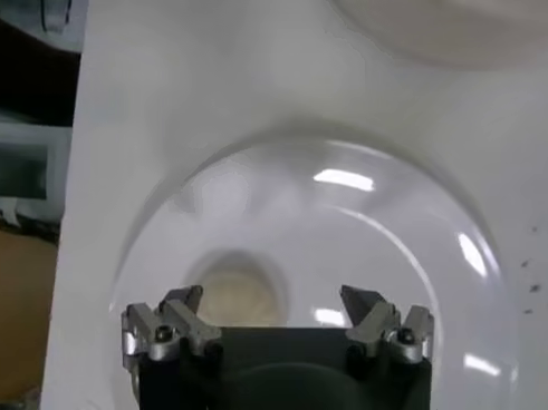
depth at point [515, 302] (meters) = 0.321
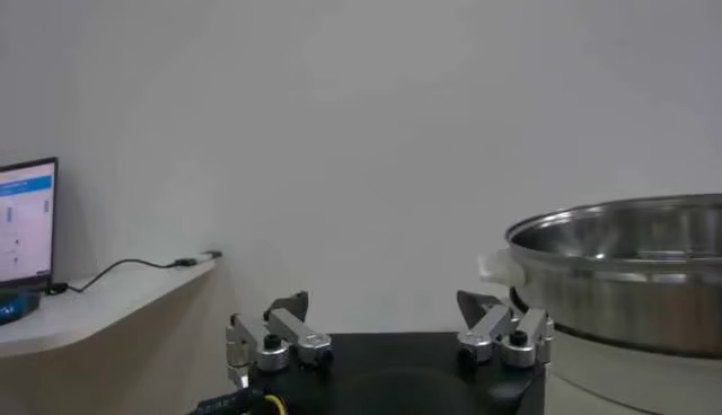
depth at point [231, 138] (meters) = 0.699
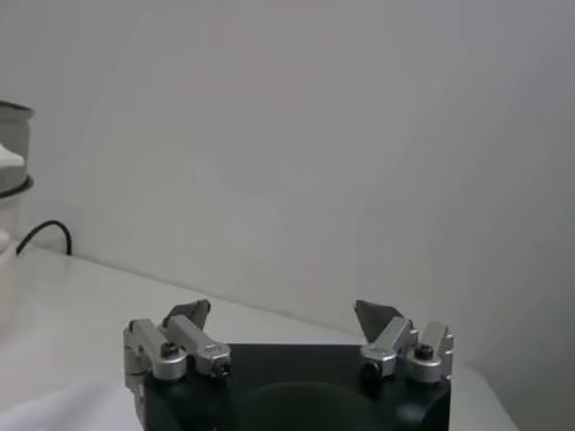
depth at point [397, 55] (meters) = 0.473
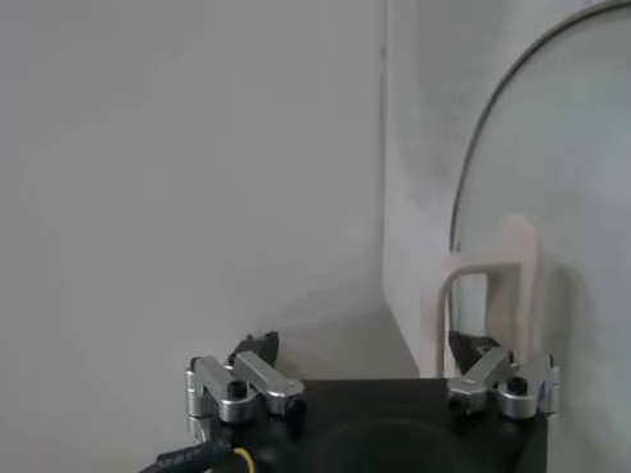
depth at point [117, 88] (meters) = 0.567
